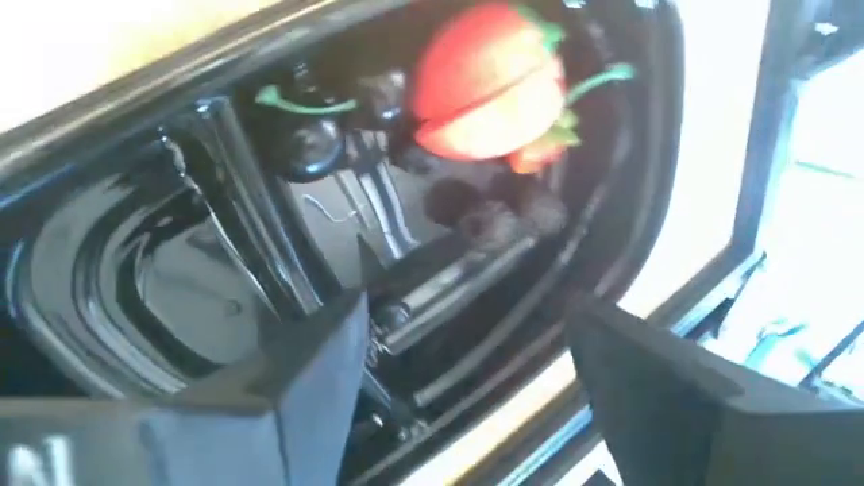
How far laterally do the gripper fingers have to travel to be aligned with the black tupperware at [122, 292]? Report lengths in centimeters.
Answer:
Roughly 10 centimeters to the left for the black tupperware at [122, 292].
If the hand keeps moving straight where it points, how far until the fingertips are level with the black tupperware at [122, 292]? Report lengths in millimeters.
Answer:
About 17 millimeters, forward only.
